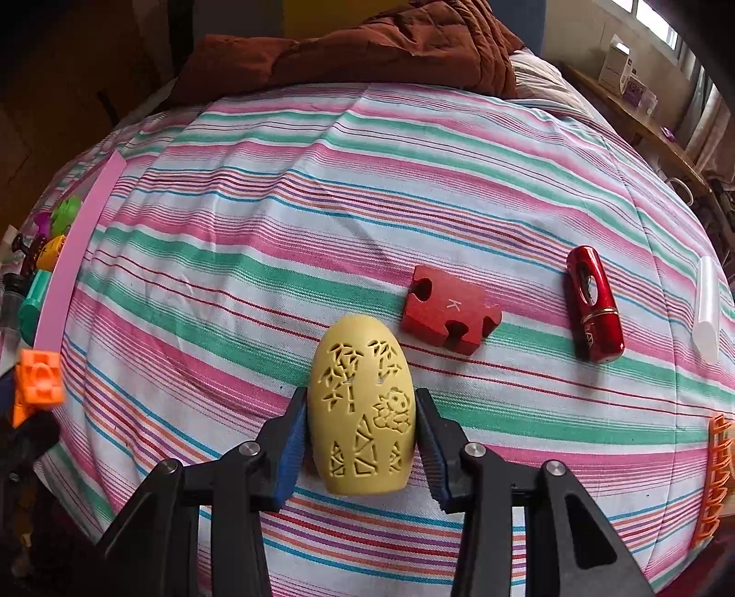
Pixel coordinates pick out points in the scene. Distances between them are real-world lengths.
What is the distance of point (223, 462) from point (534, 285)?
0.563 feet

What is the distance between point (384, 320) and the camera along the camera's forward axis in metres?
0.137

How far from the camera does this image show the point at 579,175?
0.188m

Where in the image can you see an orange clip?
(714, 478)

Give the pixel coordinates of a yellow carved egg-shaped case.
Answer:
(361,413)

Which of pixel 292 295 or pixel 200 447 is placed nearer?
pixel 200 447

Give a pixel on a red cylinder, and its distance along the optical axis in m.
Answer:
[596,302], 0.117 m

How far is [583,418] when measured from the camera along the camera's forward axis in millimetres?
110

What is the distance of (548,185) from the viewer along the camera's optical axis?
180mm

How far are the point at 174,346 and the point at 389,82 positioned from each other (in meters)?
0.356

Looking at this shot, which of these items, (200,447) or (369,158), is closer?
(200,447)

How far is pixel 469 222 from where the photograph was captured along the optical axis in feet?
0.529

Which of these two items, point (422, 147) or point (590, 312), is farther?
point (422, 147)

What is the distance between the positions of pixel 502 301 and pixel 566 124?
0.337m

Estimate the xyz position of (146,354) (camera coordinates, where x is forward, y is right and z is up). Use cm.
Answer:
(12.7, -12.3, -2.0)

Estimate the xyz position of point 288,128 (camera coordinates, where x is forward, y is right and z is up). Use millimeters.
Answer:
(213, -68, 180)

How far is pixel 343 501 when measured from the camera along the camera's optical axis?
4.02 inches

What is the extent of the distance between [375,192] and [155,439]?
19.8cm

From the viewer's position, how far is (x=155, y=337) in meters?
0.132

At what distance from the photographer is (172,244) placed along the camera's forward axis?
6.28 inches
